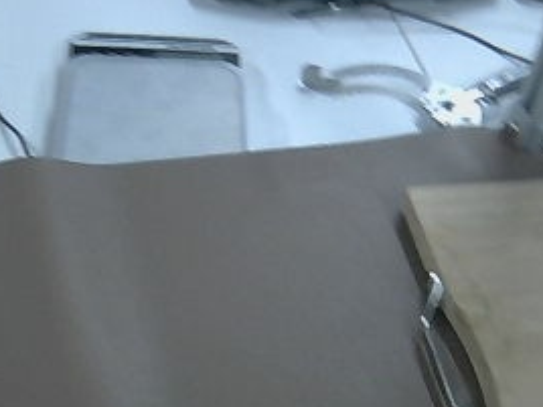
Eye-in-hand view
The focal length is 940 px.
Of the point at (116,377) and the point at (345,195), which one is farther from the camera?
the point at (345,195)
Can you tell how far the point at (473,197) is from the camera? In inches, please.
21.5 inches
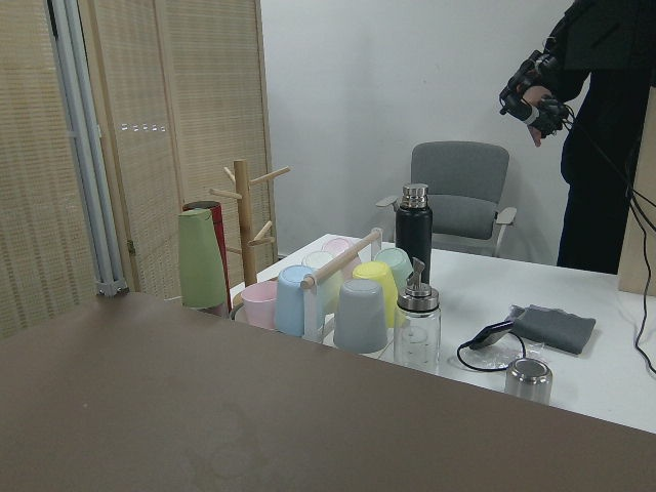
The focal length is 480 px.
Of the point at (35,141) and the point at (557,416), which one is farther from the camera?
the point at (35,141)
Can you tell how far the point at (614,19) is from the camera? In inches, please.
33.1 inches
